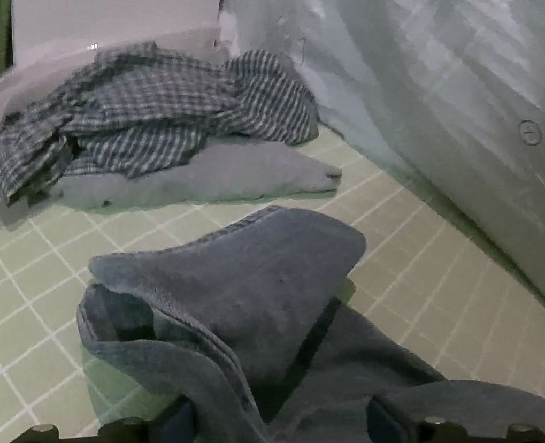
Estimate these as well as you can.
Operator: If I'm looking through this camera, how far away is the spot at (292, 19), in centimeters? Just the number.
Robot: 58.3
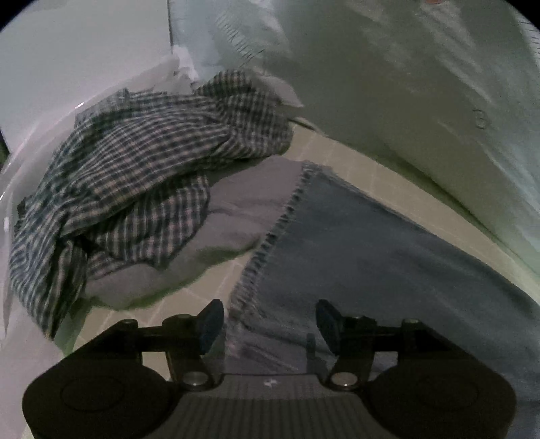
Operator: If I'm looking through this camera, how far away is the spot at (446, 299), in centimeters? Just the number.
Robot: 23.3
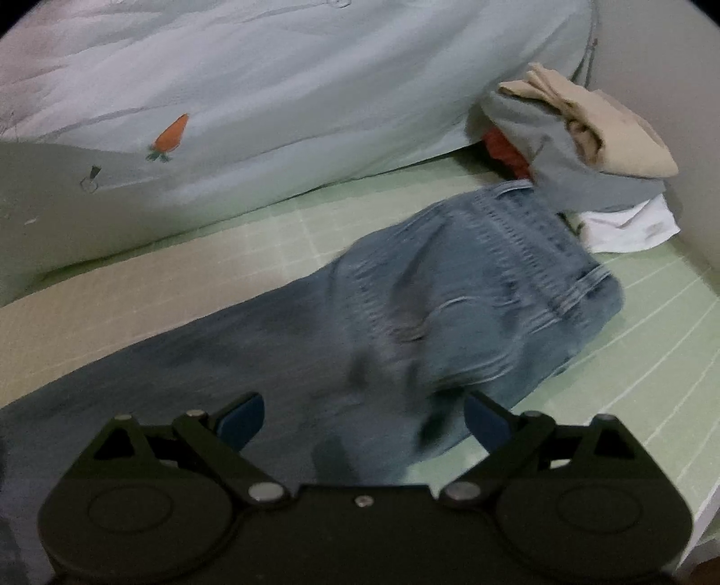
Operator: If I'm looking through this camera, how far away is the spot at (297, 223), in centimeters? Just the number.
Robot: 42.8
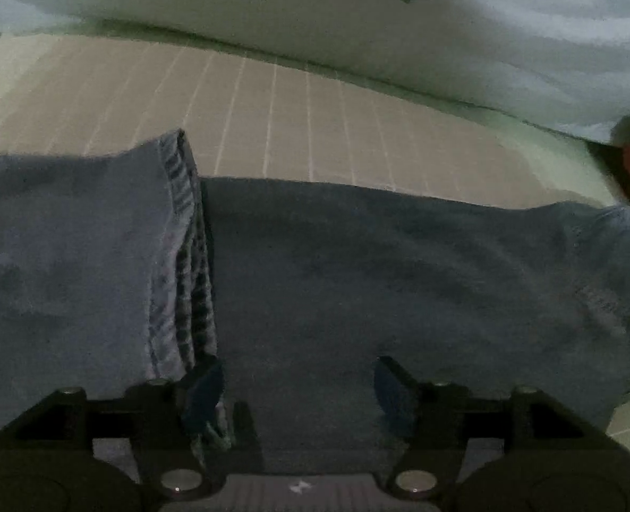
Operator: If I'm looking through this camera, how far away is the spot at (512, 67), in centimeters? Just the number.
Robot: 41.1
